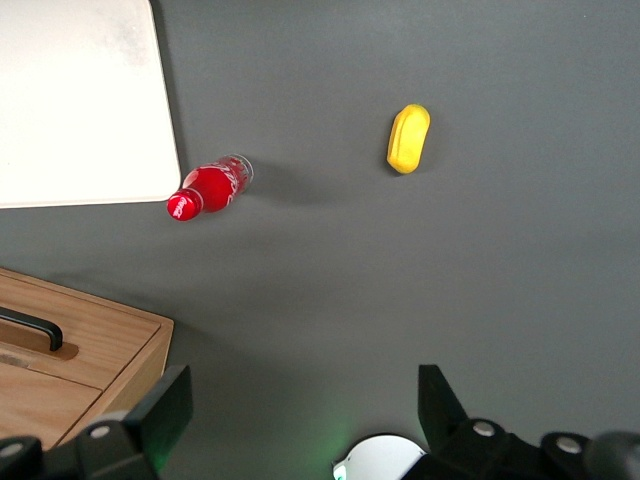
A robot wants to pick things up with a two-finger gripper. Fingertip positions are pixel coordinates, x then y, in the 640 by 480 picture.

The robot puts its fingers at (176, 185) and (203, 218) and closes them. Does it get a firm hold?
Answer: Yes

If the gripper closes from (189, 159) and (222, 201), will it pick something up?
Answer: No

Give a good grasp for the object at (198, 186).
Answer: [[183, 174], [213, 216]]

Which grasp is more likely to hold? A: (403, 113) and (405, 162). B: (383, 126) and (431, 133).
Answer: B

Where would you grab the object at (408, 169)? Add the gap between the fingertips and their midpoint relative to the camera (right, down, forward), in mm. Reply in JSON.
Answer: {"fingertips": [[382, 133], [426, 143]], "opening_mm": 57, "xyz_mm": [100, -128, 481]}

